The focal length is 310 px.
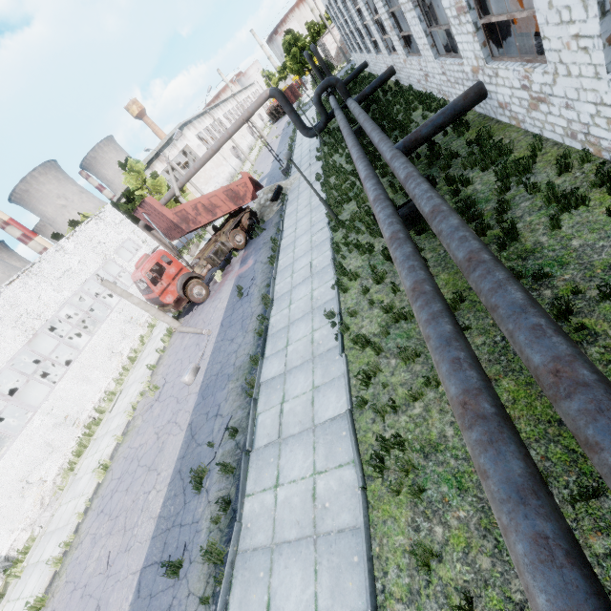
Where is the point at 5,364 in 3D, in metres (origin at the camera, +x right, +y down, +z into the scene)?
(-15.36, 3.00, 15.62)

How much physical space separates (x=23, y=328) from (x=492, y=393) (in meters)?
22.3

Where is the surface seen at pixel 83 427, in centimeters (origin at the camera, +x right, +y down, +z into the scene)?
(-1234, 677, 1698)

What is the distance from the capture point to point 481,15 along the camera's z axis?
785 centimetres

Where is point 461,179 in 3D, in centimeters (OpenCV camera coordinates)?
(464, -376, 908)

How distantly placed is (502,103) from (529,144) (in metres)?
2.36

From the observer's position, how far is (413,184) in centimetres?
804

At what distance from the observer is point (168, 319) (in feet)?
59.1

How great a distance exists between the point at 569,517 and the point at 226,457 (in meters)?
7.07

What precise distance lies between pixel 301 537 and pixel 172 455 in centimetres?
620

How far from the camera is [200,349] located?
13.9m

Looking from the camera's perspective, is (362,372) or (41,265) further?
(41,265)

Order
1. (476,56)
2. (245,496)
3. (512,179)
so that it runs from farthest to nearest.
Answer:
(476,56) > (512,179) > (245,496)

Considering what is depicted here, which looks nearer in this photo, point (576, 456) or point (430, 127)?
point (576, 456)

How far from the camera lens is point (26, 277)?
18.4 metres

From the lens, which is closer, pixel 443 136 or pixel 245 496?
pixel 245 496

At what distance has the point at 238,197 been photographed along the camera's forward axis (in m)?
19.4

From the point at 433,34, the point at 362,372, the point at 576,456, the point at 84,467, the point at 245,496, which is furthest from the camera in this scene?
the point at 84,467

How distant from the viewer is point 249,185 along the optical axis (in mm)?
19922

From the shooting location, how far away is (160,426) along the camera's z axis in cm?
1177

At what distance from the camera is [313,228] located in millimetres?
14094

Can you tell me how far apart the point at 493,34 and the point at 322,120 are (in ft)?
52.8

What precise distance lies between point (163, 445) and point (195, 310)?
351 inches
